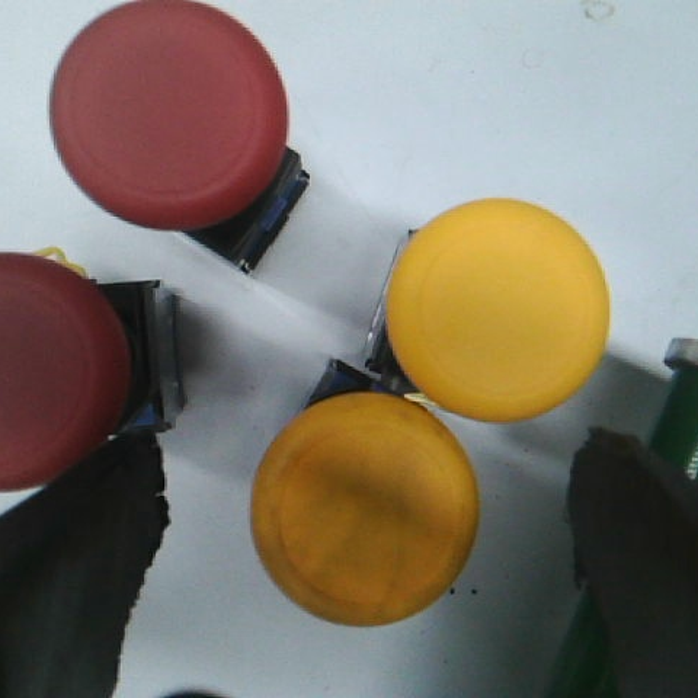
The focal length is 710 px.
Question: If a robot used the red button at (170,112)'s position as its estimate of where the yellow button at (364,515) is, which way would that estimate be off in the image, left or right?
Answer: left

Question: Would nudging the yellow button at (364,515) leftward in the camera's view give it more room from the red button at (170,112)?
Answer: no

